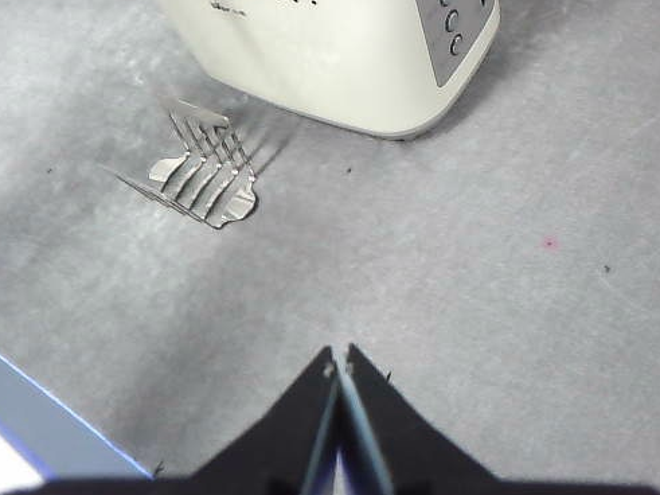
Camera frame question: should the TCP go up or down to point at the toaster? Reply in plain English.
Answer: Move up in the image.
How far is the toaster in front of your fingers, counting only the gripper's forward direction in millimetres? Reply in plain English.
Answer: 271 mm.
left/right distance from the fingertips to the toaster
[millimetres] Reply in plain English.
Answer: 12 mm right or so.
